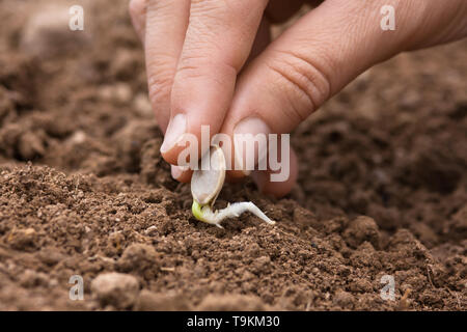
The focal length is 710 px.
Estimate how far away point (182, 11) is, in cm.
21.7
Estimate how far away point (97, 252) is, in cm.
17.6
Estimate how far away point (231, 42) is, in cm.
20.0
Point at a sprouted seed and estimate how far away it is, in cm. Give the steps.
Position in the image: (213, 189)
Opposite edges: (201, 160), (232, 217)
Span in pixels = sqrt((232 - 201)**2 + (217 - 160)**2) = 65 px
Physical span ~ 1.8 cm
Depth = focal length * physical span / span in pixels = 710 * 1.8 / 65 = 19.7 cm
